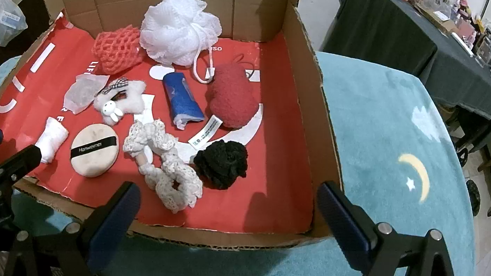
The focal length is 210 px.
To push the round powder puff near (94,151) off the nearer of the photo's left and right edges, which side of it do I poke, left or right? Answer: right
Which side edge of the frame is the round powder puff farthest from: left or right? Answer: right
If the photo is revealed on screen with a downward wipe, which of the round powder puff or the red knit ball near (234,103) shows up first? Answer: the red knit ball
